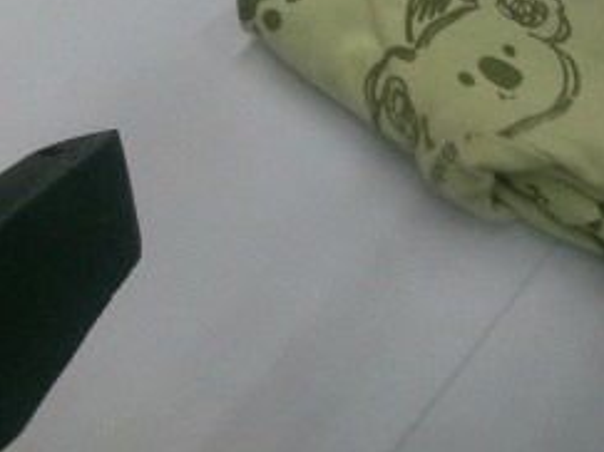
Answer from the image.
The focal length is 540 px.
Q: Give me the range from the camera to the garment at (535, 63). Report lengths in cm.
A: 17.9 centimeters
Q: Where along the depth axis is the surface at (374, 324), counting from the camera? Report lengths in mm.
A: 180 millimeters
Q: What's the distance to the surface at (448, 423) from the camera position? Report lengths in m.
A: 0.167 meters
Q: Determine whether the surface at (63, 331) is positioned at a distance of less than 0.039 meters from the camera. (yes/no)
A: no
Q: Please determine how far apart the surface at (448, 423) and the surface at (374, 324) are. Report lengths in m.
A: 0.038 meters
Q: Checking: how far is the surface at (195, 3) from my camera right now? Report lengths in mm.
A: 236 millimeters
